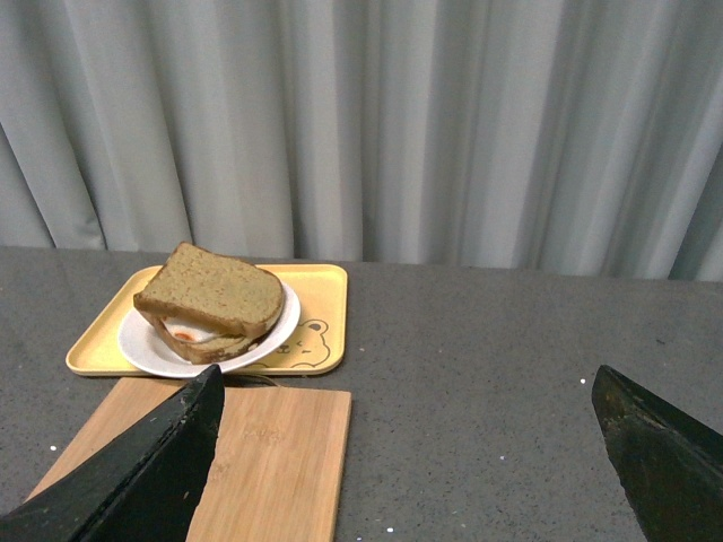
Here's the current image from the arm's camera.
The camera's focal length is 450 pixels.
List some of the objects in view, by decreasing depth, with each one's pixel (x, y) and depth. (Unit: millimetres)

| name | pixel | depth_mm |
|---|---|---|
| gray curtain | [573, 137] | 628 |
| yellow tray | [316, 346] | 526 |
| white plate | [139, 343] | 497 |
| sandwich | [206, 306] | 470 |
| wooden cutting board | [275, 473] | 357 |

